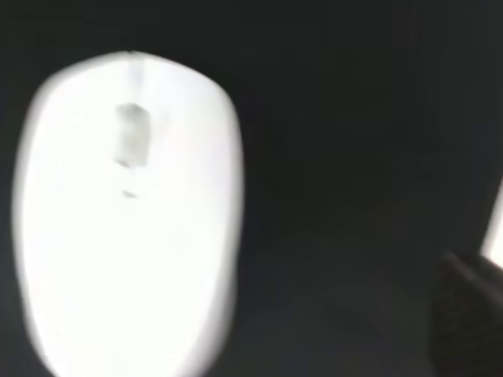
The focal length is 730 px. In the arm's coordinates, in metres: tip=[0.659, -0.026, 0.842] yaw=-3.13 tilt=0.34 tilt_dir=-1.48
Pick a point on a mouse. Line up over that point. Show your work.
Mouse: pixel (128, 210)
Spot straight below the gripper: (170, 188)
Gap right in the image ~ -0.012 m
Gap up in the image ~ -0.007 m
Image right, in the arm's axes = (cos(yaw), sin(yaw)) = (cos(-3.13), sin(-3.13)) = (-1.000, -0.012)
Image up, in the arm's axes = (-sin(yaw), cos(yaw)) = (0.012, -1.000)
Move = gap right * image right + gap up * image up = -0.012 * (-1.000, -0.012) + (-0.007) * (0.012, -1.000) = (0.012, 0.007) m
Goal = tip + move = (0.659, -0.026) + (0.012, 0.007) = (0.671, -0.019) m
Distance to move = sqrt(0.012**2 + 0.007**2) = 0.014 m
Lined up before moving (within 0.02 m)? 0.014 < 0.02, so yes
